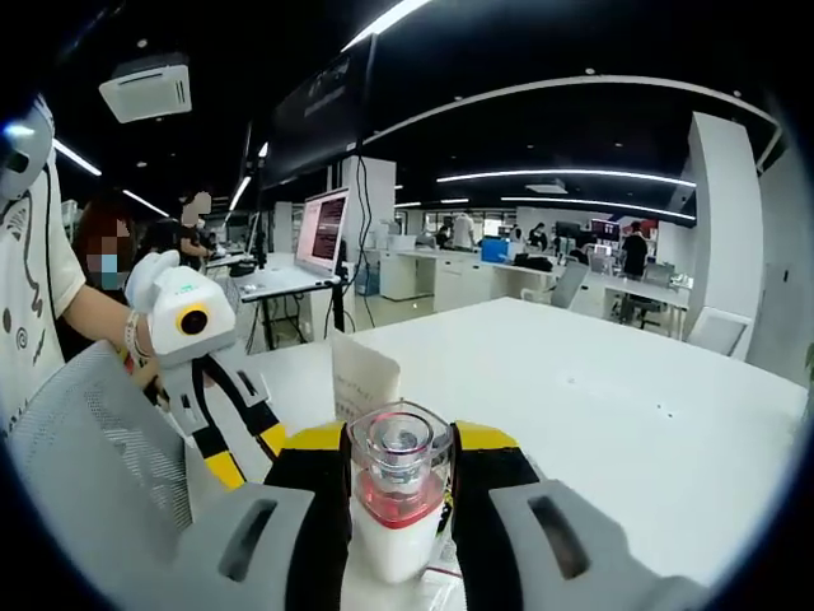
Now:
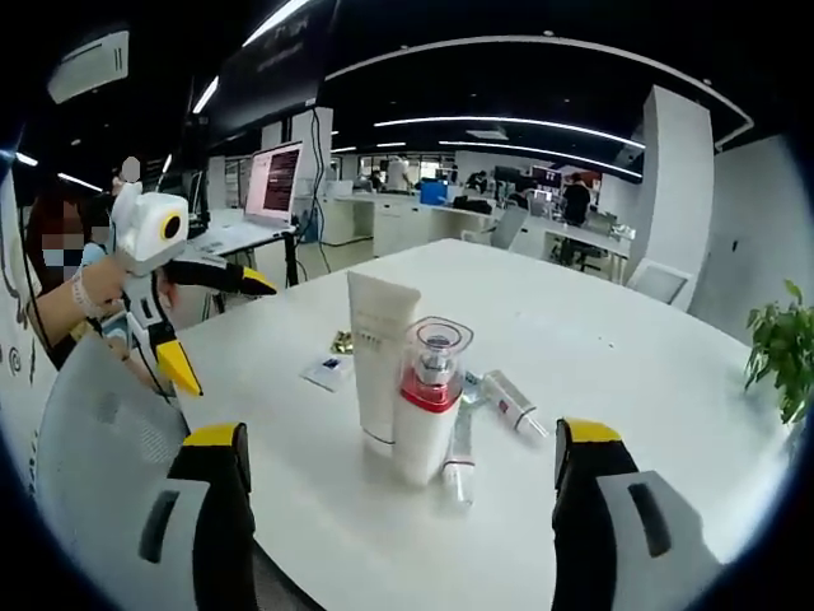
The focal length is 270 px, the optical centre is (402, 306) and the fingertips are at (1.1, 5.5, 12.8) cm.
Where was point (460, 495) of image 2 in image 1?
[433, 604]
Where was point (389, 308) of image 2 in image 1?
[369, 382]
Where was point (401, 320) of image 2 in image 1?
[380, 396]
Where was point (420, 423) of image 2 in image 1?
[378, 534]
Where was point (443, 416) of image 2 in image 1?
[406, 531]
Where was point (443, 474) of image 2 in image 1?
[420, 578]
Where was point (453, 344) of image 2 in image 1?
[421, 443]
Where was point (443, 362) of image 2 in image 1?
[405, 468]
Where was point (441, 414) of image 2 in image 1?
[403, 529]
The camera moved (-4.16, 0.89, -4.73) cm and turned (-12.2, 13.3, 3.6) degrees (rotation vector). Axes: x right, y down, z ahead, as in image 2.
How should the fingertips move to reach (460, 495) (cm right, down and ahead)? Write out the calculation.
Same point in image 1: (433, 604)
Lens distortion: too large to triangulate
Estimated depth ≈ 20.5 cm
Right of the camera ≈ 5.5 cm
Down from the camera ≈ 17.9 cm
Offset = (right, down, depth) - fingertips = (5.5, 17.9, 20.5) - (1.1, 5.5, 12.8) = (4.4, 12.4, 7.7) cm
Would closing now pinch that exact spot? no
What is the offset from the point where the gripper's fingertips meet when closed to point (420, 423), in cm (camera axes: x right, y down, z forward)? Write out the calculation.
Same point in image 1: (378, 534)
Lens distortion: significant, but it mostly cancels in the depth
Without the rotation = (378, 534) rotated by (12.2, -13.3, -3.6) degrees = (332, 459)
Shift in x = 332 - 420 = -88 px
Pixels from centre = 332 - 402 = -70 px
Depth = (focal length × move right - pixels from centre × move ahead) / shift = (270 × (-4.16) - (-70) × (-4.73)) / (-88) = (-1123.2 - 331.1) / (-88) = -1454.3 / (-88) = 16.5 cm
Right of the camera ≈ 1.2 cm
Down from the camera ≈ 7.7 cm
Offset = (right, down, depth) - fingertips = (1.2, 7.7, 16.5) - (1.1, 5.5, 12.8) = (0.1, 2.2, 3.7) cm
Would closing now pinch that exact spot? no
